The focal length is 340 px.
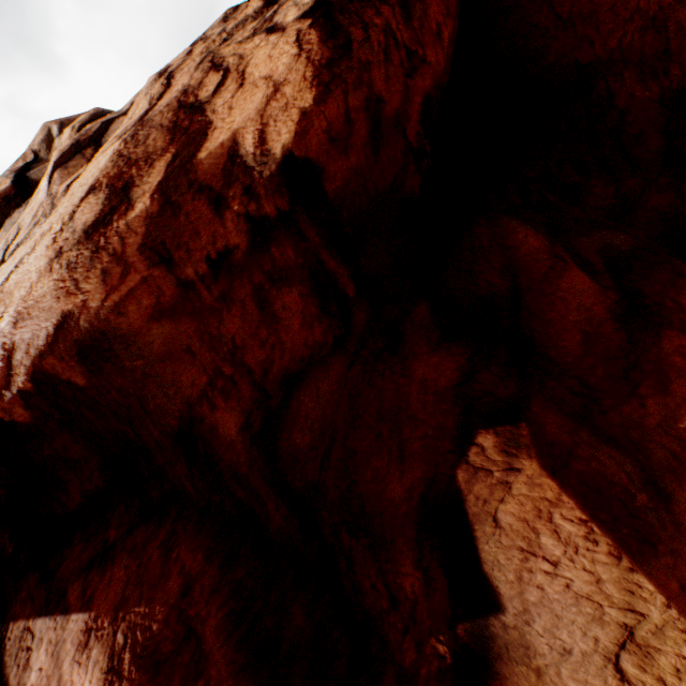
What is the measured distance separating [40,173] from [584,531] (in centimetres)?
1092

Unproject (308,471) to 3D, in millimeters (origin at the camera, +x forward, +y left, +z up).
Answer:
(3080, 313, -1150)

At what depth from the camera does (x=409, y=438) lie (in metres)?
2.75

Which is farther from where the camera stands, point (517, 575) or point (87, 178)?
point (87, 178)

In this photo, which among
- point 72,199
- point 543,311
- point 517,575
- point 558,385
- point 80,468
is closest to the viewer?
point 517,575

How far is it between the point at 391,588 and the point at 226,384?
2159 millimetres

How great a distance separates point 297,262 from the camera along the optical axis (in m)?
3.14

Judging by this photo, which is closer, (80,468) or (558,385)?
(558,385)

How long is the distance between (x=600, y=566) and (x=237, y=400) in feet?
9.43

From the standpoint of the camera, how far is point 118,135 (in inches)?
181

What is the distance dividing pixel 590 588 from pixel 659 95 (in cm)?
535

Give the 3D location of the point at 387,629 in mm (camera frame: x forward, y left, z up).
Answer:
(2600, -337, -2173)

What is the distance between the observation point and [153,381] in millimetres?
3125

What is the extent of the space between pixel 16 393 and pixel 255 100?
11.3 feet

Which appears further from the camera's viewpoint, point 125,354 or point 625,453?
point 125,354

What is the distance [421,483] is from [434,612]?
88 centimetres

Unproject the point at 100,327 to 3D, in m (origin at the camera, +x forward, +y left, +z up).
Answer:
(2.95, 2.09, 0.13)

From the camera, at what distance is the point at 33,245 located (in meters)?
3.70

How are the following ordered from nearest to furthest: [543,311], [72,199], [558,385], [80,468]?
[558,385] < [543,311] < [80,468] < [72,199]

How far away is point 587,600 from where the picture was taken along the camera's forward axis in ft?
6.78

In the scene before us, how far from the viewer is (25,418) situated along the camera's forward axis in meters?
3.09

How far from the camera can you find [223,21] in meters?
5.72

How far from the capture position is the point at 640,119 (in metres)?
4.00
